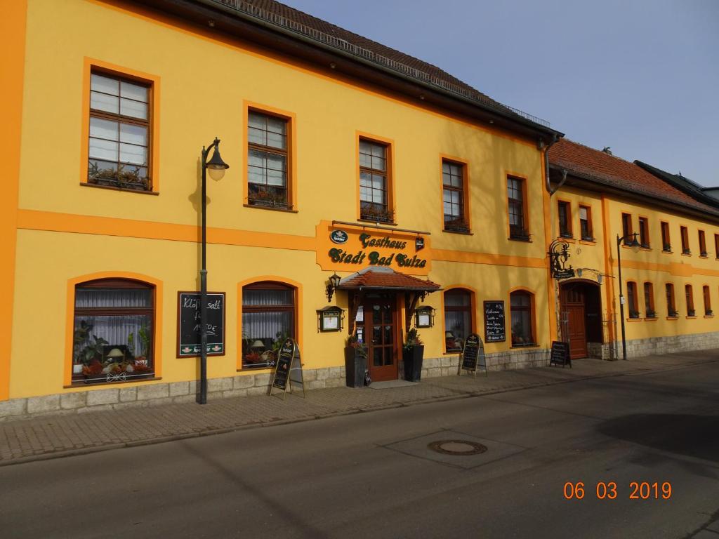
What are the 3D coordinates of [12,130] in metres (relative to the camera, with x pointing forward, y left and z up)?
(8.82, 5.78, 2.32)

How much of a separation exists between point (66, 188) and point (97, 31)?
3.07 meters

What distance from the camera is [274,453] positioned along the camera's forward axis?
6977 millimetres

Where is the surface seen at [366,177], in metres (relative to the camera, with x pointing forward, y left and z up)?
(13.94, -0.18, 2.42)

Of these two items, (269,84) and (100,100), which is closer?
(100,100)

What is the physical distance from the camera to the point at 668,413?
384 inches

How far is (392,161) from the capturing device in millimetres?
14320

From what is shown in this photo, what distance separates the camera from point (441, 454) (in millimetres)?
6883

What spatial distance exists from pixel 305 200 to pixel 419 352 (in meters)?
4.86

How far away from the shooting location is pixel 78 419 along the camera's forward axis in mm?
8609

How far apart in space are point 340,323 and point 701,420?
7357mm

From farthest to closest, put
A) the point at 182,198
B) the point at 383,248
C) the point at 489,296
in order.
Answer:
the point at 489,296 > the point at 383,248 > the point at 182,198

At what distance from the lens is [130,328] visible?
9.88 metres

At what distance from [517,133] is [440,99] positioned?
4034 mm

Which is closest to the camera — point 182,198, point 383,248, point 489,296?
point 182,198

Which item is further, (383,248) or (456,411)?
(383,248)

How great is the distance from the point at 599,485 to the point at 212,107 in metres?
9.75

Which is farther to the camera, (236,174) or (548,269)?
(548,269)

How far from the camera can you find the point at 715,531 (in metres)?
4.37

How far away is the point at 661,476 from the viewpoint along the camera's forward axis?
589 cm

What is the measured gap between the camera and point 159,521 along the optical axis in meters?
4.66

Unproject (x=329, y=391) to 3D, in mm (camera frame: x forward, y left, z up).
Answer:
(11898, 671, -2741)

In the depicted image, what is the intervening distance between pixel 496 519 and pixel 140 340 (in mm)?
7575
